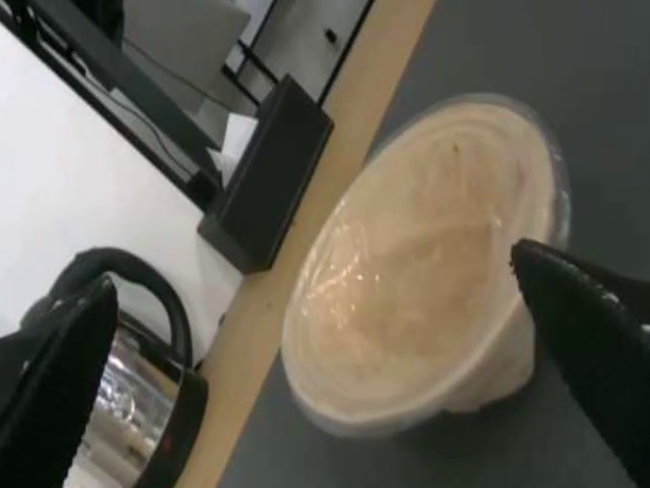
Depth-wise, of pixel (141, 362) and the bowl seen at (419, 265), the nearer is the bowl seen at (419, 265).
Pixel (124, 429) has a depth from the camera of 21 inches.
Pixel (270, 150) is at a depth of 26 inches.
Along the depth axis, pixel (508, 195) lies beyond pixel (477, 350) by 2 inches.
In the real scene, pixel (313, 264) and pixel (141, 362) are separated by 13 inches, point to point.
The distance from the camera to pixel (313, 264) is 13 inches.
